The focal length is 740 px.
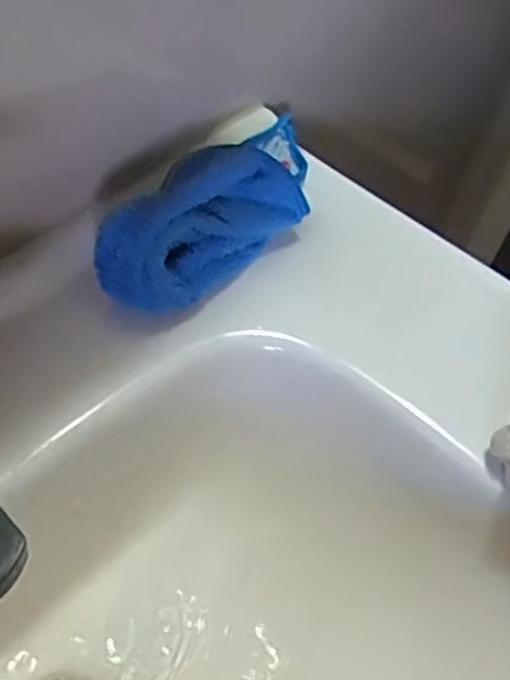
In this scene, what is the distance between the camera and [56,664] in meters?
0.47

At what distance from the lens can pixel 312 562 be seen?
1.641 feet

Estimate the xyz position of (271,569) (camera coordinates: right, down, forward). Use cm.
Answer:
(1.1, 15.3, 50.2)

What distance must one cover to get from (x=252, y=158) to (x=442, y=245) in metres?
0.15

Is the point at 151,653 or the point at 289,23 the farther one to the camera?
the point at 289,23

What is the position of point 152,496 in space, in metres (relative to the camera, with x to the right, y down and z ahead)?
(-0.069, 0.106, 0.500)

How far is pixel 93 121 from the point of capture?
2.506ft

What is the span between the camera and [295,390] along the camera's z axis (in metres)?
0.48

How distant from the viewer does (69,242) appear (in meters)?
0.50

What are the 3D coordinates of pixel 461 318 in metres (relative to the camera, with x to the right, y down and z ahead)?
(0.148, -0.016, 0.543)

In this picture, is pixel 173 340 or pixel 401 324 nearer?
pixel 173 340

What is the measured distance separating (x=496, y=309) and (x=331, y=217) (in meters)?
0.13

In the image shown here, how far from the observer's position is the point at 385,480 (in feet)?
1.61

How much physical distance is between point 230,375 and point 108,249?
0.377 feet

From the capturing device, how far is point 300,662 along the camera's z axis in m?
0.49

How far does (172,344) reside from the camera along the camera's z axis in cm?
48.4

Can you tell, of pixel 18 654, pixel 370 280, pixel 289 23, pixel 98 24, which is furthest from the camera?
pixel 289 23

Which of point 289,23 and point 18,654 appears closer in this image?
point 18,654

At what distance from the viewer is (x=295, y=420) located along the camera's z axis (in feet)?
1.60

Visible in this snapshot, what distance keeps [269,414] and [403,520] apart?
0.11 meters

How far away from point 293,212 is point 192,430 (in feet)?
0.54

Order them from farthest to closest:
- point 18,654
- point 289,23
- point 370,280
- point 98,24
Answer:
point 289,23, point 98,24, point 370,280, point 18,654
